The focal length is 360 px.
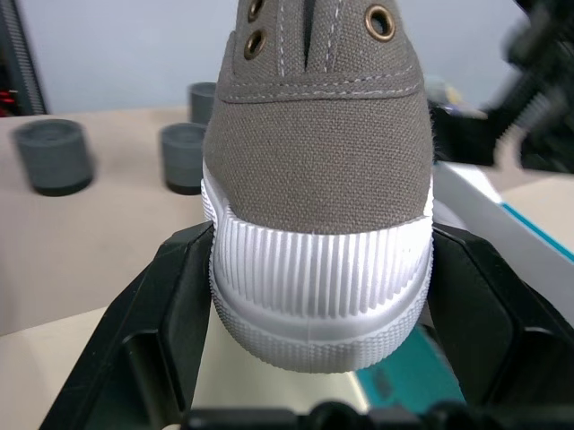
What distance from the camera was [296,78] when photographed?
0.241 ft

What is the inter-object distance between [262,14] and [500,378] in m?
0.089

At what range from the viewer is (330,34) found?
0.072 meters

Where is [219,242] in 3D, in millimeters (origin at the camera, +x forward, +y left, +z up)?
(81, 15, -6)

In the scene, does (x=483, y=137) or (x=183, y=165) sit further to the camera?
(x=183, y=165)

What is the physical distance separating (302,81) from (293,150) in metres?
0.015

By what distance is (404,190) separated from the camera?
7.3 cm

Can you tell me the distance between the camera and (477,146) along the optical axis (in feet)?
0.489

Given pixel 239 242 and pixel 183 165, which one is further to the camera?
pixel 183 165

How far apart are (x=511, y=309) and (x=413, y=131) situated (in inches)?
1.56

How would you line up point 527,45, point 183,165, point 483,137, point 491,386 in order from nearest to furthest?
point 491,386
point 527,45
point 483,137
point 183,165

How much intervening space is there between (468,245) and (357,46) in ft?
0.158

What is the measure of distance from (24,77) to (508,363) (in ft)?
2.532

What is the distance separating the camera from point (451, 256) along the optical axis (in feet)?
0.259

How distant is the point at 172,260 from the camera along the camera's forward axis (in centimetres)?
7.3

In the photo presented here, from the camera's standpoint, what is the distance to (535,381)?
2.44 inches

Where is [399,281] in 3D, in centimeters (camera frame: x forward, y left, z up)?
(7.3, -2.3, -1.4)

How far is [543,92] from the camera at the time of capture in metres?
0.114

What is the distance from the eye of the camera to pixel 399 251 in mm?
72

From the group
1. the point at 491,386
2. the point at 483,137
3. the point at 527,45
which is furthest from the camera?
the point at 483,137

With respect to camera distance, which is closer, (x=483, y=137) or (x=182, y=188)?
(x=483, y=137)

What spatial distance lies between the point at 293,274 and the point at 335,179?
20 mm

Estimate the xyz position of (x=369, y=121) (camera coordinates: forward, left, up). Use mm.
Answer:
(72, -17, 19)
